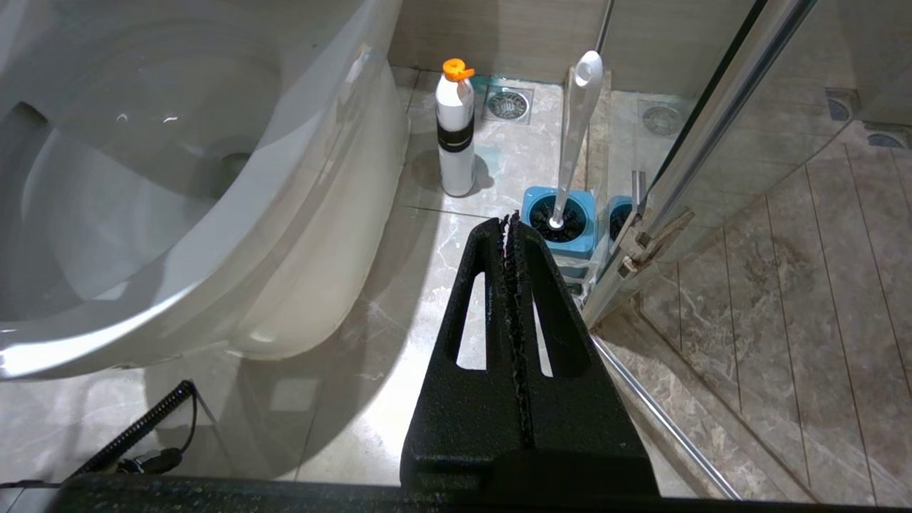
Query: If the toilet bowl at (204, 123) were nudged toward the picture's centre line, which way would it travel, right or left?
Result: right
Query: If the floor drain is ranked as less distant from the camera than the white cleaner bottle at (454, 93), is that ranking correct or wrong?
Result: wrong
